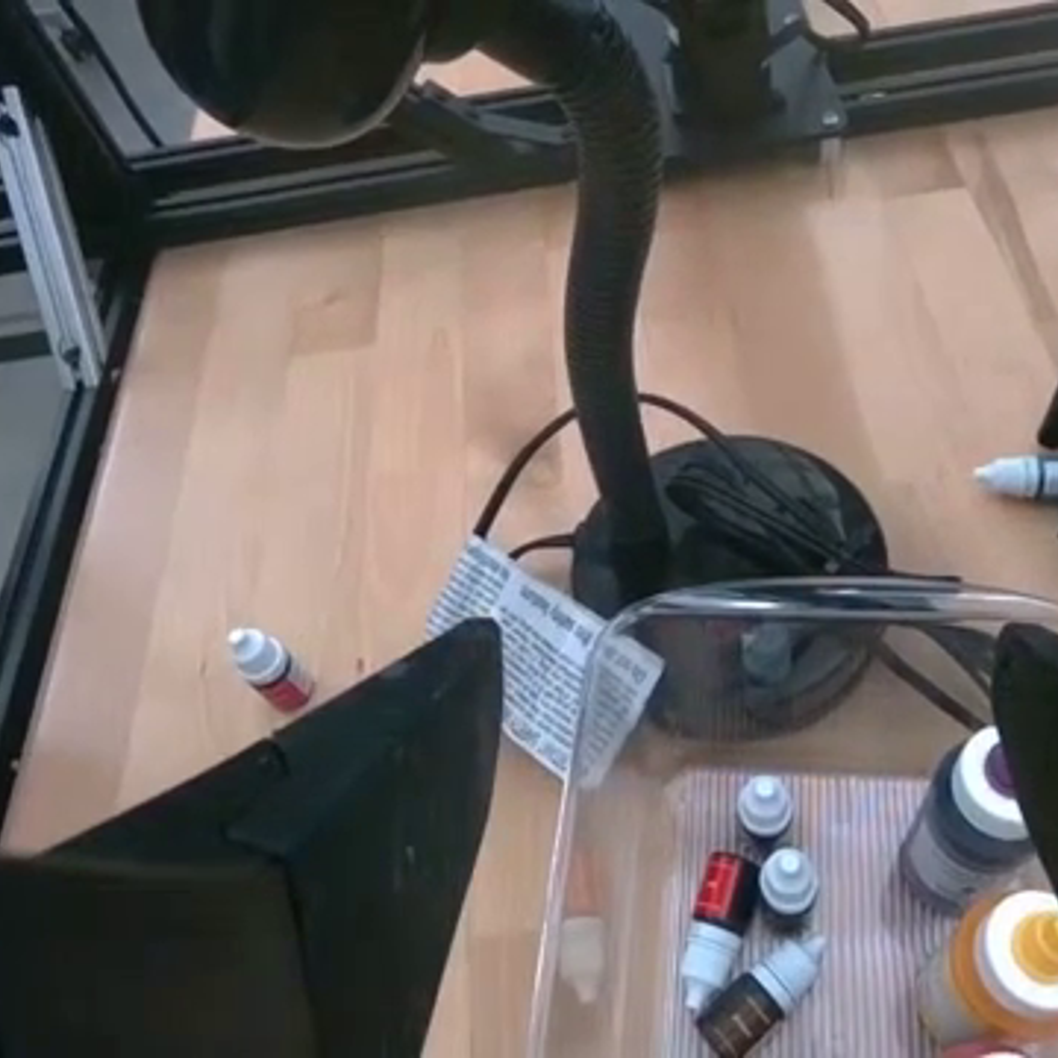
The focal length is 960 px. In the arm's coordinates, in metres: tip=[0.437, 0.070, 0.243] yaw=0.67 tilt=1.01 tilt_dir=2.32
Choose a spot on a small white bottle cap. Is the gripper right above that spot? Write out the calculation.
Small white bottle cap: at (762, 794)
Going straight down, the gripper lands at: (781, 1051)
Gap right in the picture ≈ 0.000 m
Gap up in the picture ≈ 0.070 m
Picture right, in the arm's axes = (cos(yaw), sin(yaw)) = (cos(0.67), sin(0.67)) = (0.784, 0.621)
Picture up, in the arm's axes = (-sin(yaw), cos(yaw)) = (-0.621, 0.784)
Move = gap right × picture right + gap up × picture up = 0.000 × (0.784, 0.621) + 0.070 × (-0.621, 0.784) = (-0.043, 0.055) m
New position = tip + move = (0.437, 0.070) + (-0.043, 0.055) = (0.394, 0.125) m
Distance to move = √((-0.043)² + 0.055²) = 0.070 m
Lined up (within 0.02 m)? 0.070 ≥ 0.02, so no
